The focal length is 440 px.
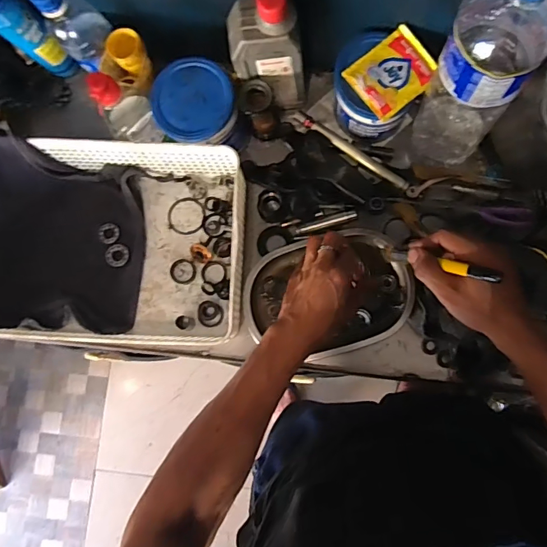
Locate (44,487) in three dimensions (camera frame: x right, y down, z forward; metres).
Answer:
(-0.715, 0.688, 1.476)

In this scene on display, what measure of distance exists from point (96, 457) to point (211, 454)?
4.112ft

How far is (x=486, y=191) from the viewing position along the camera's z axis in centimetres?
56.5

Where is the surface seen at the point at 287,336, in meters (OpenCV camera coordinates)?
(0.020, 0.071, 0.490)

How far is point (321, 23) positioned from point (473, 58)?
0.782 ft

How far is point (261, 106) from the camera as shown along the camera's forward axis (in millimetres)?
554

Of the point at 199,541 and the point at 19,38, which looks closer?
the point at 199,541

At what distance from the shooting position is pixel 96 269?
2.067 ft

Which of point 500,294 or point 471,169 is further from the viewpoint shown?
point 471,169

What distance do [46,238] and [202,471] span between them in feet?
1.248

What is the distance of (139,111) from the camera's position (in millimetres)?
576

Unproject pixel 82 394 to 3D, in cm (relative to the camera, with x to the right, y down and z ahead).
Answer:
(-60.6, 39.8, 150.1)

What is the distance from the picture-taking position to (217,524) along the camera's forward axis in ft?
1.337

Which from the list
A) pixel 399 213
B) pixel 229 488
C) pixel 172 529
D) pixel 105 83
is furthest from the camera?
pixel 399 213

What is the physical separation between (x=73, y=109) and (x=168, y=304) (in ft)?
1.080

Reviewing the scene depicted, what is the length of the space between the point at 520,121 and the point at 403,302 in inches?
10.10

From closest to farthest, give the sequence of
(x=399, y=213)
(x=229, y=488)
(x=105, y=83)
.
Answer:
(x=229, y=488), (x=105, y=83), (x=399, y=213)

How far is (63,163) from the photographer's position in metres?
0.638

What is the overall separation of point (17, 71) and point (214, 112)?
0.317 metres

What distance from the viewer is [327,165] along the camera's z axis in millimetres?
597

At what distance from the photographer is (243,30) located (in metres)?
0.491

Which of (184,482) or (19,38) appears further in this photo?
(19,38)

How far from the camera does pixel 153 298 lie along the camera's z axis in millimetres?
627
